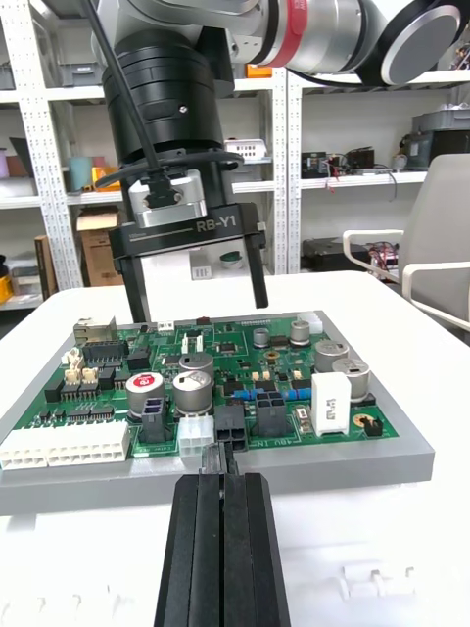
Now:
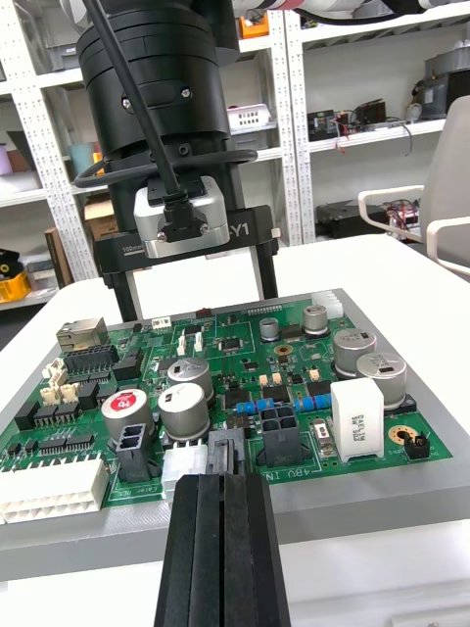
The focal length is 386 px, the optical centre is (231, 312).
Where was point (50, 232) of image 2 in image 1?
[40, 239]
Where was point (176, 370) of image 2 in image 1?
[186, 361]
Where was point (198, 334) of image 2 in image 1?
[199, 337]
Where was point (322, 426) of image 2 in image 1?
[302, 410]
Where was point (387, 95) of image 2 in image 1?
[376, 144]
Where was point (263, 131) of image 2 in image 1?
[259, 165]
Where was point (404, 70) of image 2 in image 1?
[393, 123]
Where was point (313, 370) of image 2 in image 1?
[296, 372]
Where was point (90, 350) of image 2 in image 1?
[105, 342]
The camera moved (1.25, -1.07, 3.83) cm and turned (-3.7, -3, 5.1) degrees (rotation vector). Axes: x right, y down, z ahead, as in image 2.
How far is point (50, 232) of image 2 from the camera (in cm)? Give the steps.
Match in image 1: (40, 239)
Lens distortion: small
Corrected for the turn = (40, 239) rotated by (3.7, 3, -5.1) degrees = (56, 231)
Parallax in x = 56 - 50 = 6 px, too small to triangulate
Depth by eye ≈ 220.1 cm
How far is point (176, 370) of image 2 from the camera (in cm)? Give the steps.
Match in image 1: (186, 361)
Lens distortion: small
Corrected for the turn = (186, 361) rotated by (3.7, 3, -5.1) degrees = (210, 339)
Parallax in x = 210 - 176 = 34 px
Pixels from centre = 210 - 231 = -21 px
Depth = (focal length × move right - pixels from centre × move ahead) / parallax = (386 × 1.25 - (-21) × 3.83) / 34 = (482.5 - (-80.43)) / 34 = 562.93 / 34 = 16.6 cm
